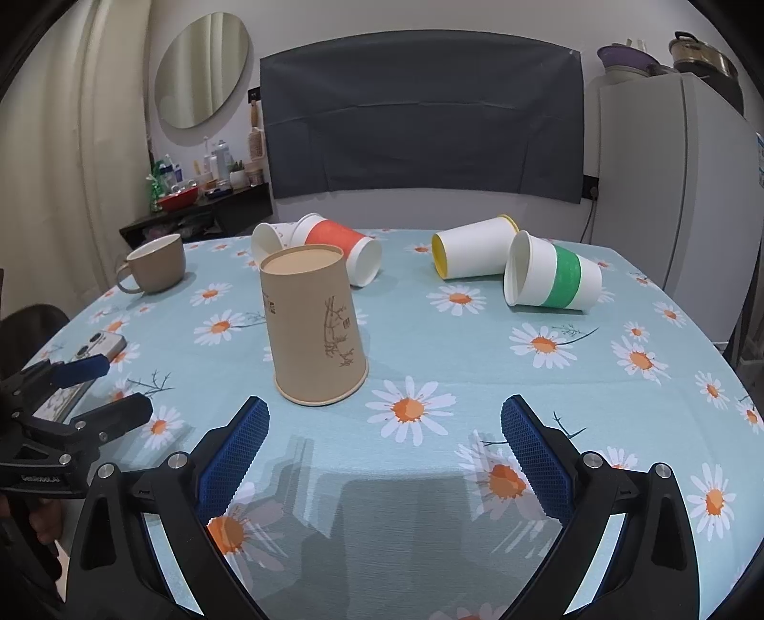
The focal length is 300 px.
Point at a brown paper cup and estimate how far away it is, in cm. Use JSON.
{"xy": [319, 360], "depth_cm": 16.9}
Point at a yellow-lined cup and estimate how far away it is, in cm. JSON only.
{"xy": [476, 248], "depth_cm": 29.5}
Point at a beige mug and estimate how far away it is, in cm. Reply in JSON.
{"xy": [157, 263], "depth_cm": 32.7}
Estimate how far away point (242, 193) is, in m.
0.877
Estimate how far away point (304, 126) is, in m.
0.861
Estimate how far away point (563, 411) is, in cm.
16.0
